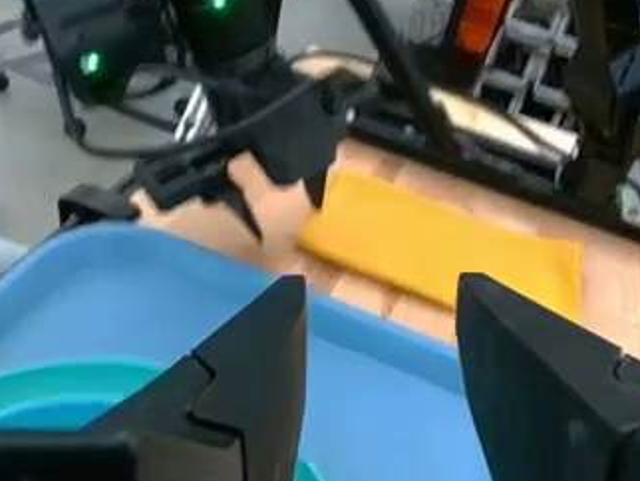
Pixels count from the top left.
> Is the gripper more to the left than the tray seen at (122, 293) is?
No.
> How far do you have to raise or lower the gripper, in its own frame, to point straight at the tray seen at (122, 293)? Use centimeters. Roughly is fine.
Go 16 cm down.
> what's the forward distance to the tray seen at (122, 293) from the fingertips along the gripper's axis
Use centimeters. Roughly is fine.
That'd be 29 cm.
